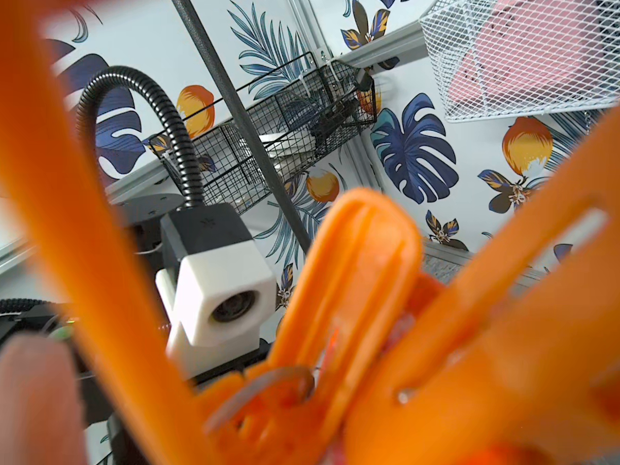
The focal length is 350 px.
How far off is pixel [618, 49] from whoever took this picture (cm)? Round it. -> 24
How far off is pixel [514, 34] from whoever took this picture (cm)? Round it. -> 30
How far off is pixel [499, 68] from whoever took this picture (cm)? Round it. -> 31
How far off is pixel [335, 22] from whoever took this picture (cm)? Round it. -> 64
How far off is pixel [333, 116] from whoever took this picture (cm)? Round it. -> 62
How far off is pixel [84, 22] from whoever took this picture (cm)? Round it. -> 55
